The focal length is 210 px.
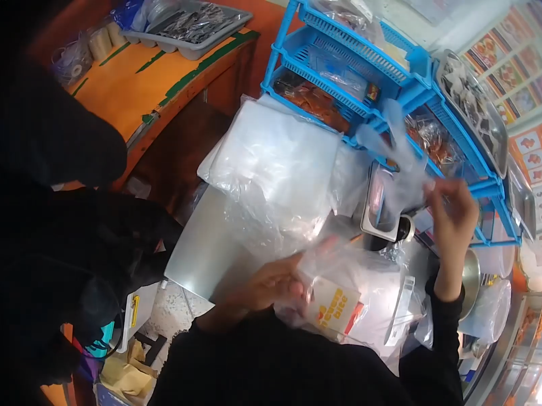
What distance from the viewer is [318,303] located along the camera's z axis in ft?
1.14

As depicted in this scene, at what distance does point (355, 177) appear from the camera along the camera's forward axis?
479 mm

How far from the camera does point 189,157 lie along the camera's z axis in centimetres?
121.9

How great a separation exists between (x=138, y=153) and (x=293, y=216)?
470mm

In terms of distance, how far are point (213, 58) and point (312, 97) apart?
13.41 inches

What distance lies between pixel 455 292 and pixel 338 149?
409 millimetres

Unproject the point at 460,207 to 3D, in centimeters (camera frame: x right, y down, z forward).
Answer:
(19.2, 0.2, 14.7)

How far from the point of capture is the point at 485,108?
0.844ft

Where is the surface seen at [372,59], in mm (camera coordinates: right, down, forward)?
(170, -265, 277)

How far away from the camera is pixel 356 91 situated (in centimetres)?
40.9

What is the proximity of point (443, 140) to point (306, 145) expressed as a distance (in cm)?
41.8

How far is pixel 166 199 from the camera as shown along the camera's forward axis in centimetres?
113.4

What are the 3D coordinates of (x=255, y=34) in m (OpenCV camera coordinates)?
(-0.083, -0.596, 0.560)

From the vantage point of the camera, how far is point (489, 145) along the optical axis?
0.872 ft

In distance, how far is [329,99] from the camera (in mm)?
561

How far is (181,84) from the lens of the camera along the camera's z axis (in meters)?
0.49
